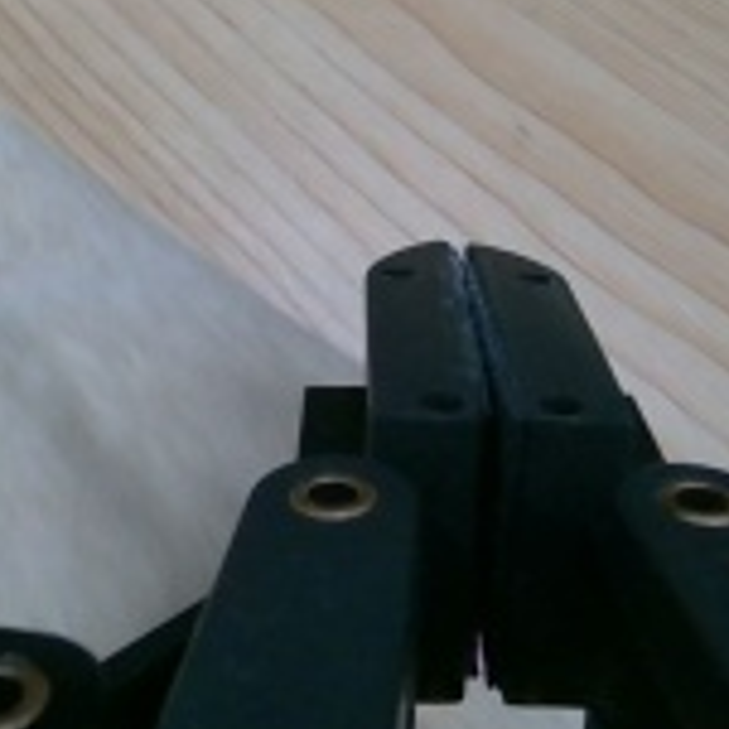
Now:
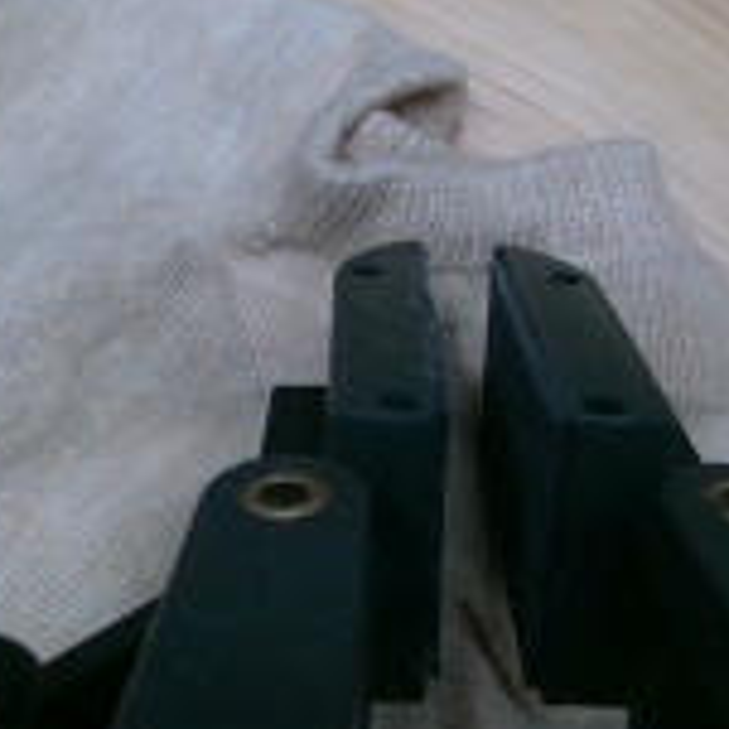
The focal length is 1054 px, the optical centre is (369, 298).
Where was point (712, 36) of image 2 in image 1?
hidden
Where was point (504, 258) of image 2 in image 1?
on the gripper
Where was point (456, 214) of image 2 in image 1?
hidden
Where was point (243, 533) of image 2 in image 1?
on the gripper
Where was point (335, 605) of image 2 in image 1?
on the gripper
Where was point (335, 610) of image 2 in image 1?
on the gripper
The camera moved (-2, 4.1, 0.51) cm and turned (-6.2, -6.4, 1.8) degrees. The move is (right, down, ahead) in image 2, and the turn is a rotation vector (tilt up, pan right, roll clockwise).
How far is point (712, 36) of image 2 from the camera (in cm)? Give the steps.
Same point in image 1: hidden, so can't triangulate
Depth by eye: about 13.8 cm
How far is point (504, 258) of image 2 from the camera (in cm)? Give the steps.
Same point in image 1: it moves with the camera, so can't triangulate
Depth by eye: about 9.8 cm
